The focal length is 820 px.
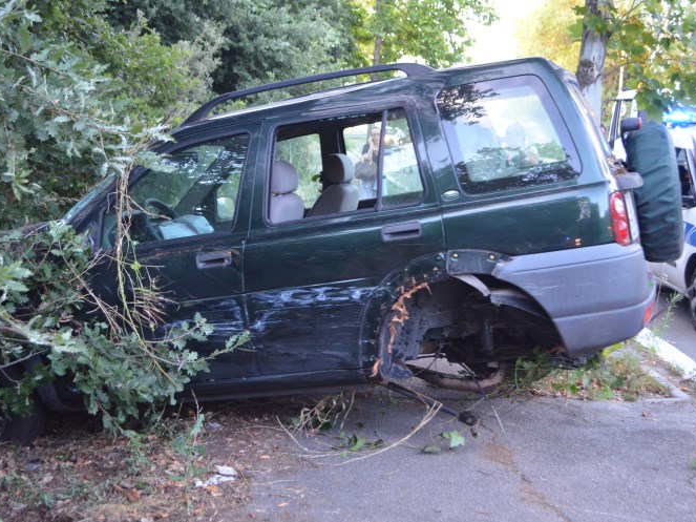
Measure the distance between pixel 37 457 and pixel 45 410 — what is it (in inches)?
14.7

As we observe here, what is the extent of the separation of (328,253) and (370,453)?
122 centimetres

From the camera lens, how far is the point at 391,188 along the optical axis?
4.69 metres

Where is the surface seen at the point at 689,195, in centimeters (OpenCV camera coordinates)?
(371, -71, 896)

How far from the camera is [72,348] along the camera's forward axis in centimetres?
370

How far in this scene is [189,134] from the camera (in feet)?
16.6

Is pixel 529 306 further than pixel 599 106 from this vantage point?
No

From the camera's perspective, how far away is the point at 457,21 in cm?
1806

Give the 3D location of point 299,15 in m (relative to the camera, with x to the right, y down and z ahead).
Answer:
(-0.89, -4.54, 15.09)

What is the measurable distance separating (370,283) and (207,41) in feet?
29.4

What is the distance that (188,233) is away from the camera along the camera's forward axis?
16.5 feet

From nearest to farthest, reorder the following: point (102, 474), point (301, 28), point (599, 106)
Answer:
point (102, 474) < point (599, 106) < point (301, 28)

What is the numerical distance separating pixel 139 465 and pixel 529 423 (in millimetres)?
2453

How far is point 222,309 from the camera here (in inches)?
190

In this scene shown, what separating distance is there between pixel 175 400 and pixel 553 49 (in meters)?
35.9

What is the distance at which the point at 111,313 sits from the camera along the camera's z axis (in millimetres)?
4831

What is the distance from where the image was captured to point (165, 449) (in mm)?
4787

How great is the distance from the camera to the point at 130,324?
4709mm

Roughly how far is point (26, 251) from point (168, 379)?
109 cm

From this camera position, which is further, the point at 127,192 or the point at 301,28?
the point at 301,28

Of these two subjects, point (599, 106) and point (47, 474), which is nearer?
point (47, 474)

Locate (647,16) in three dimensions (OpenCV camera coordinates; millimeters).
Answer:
(2591, -2119, 7139)

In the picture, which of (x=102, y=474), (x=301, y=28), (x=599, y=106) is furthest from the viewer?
(x=301, y=28)
